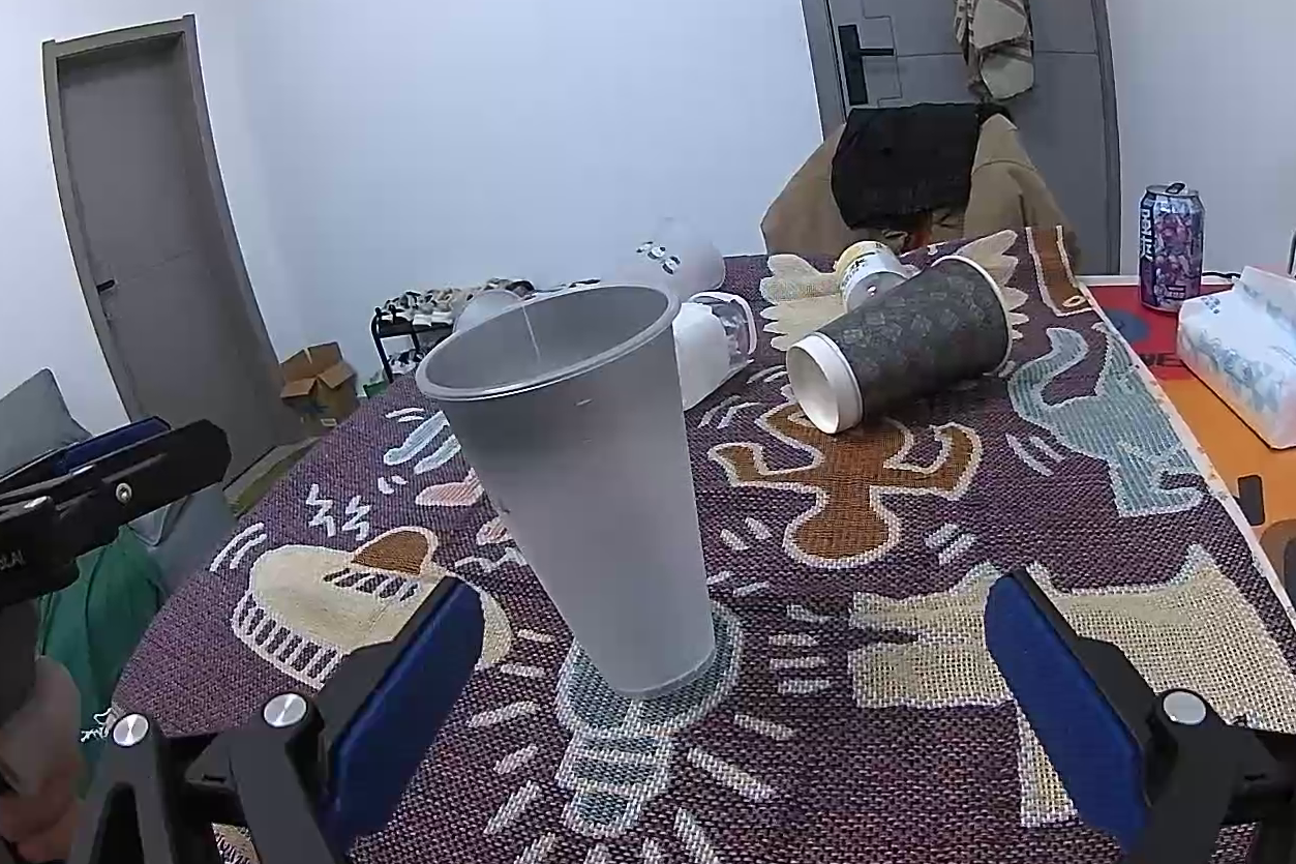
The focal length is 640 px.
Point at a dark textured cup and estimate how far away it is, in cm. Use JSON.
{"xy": [935, 332], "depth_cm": 37.7}
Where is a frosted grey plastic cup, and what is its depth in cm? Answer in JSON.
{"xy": [555, 392], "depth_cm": 16.1}
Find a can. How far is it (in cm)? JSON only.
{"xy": [1171, 210], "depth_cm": 44.1}
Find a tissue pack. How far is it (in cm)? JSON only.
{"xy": [1257, 341], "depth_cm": 30.6}
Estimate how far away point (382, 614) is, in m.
0.29
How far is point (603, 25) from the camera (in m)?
1.66
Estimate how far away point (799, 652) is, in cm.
24.6
